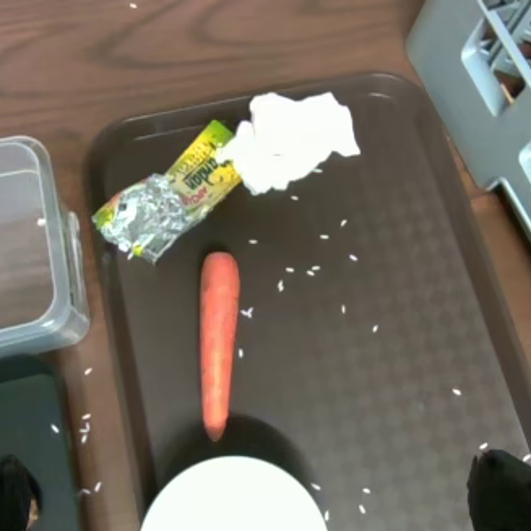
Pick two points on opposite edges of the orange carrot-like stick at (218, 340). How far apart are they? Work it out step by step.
Real span ≈ 13.5 cm
Edge pixels: (216, 439), (221, 252)
Span in pixels = √((221 - 216)² + (439 - 252)²) = 187 px
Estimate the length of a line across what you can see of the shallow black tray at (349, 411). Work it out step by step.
Real span ≈ 30.2 cm
Edge pixels: (131, 423), (499, 295)
Span in pixels = √((499 - 131)² + (423 - 295)²) = 390 px
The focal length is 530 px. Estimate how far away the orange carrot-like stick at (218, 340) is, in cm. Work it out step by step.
Depth = focal length · real span / span in pixels = 530 · 13.5 / 187 = 38.3 cm
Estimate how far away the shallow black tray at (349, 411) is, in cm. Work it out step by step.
Depth = focal length · real span / span in pixels = 530 · 30.2 / 390 = 41.0 cm
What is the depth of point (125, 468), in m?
0.380
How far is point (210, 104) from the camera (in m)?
0.457
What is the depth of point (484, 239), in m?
0.433
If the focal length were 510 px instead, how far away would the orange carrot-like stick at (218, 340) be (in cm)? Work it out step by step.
Depth = focal length · real span / span in pixels = 510 · 13.5 / 187 = 36.8 cm
